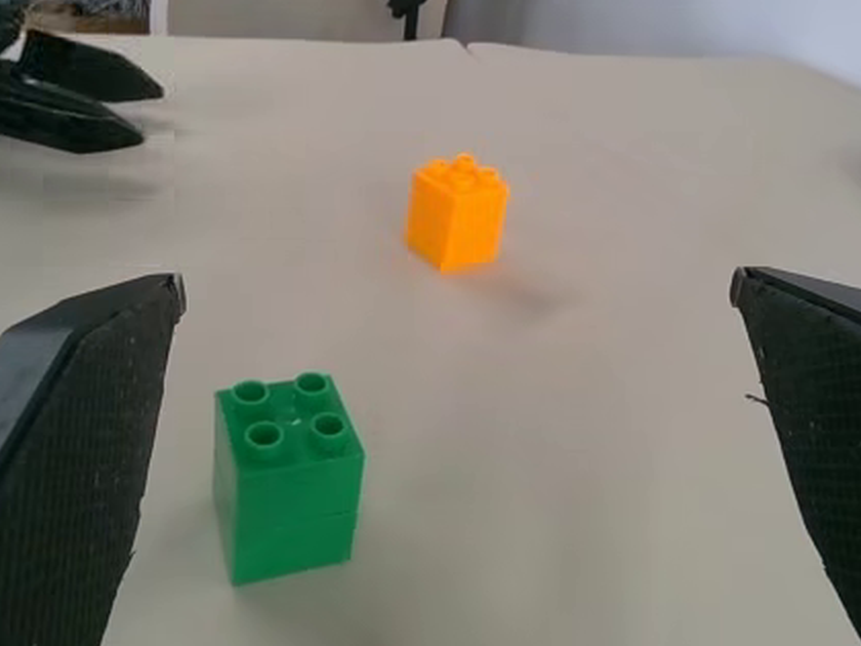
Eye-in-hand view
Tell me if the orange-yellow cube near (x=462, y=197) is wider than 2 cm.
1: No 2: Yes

2

